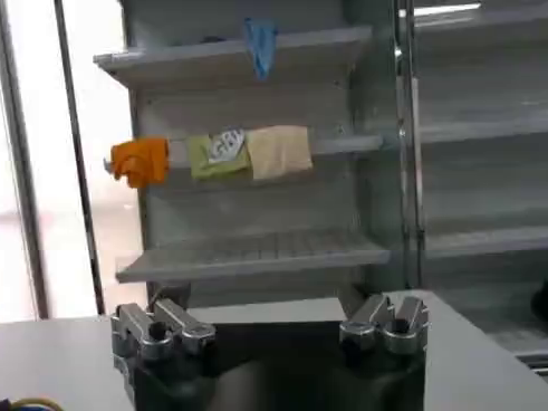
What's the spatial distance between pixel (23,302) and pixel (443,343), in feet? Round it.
7
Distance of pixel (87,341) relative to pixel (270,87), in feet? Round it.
4
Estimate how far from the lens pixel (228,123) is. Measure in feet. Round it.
5
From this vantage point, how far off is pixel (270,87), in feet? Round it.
5
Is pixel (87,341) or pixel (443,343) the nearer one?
pixel (443,343)
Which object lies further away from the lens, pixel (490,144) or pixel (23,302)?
pixel (23,302)
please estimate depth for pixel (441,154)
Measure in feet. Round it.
5
